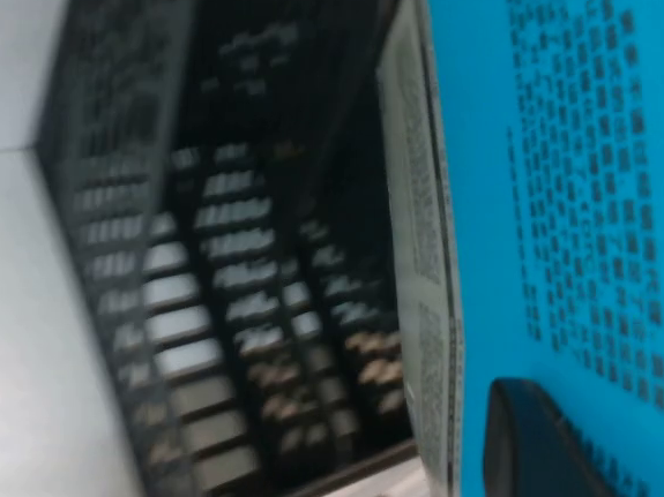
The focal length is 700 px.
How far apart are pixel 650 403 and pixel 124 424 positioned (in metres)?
0.394

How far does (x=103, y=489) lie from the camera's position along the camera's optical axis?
0.422m

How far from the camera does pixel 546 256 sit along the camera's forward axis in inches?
4.22

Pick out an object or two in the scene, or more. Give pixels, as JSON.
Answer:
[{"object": "blue cover", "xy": [571, 172]}]

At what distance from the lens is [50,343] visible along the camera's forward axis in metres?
0.442

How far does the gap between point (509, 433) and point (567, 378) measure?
1.3 cm

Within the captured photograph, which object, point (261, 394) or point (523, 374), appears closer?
point (523, 374)

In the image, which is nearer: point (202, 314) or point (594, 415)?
point (594, 415)

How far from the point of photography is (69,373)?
44.1 cm

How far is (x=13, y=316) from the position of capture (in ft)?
1.437

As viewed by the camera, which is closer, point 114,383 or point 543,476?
point 543,476

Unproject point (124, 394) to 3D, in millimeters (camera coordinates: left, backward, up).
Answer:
(124, -416, -88)

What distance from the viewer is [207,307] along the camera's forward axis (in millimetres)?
493

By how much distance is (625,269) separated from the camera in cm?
8.5

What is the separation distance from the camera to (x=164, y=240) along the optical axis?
49.9cm

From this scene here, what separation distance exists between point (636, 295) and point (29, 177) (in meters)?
0.470

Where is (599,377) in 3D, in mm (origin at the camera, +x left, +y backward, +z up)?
(-34, -90, -17)

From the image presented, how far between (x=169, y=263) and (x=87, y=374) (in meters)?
0.094
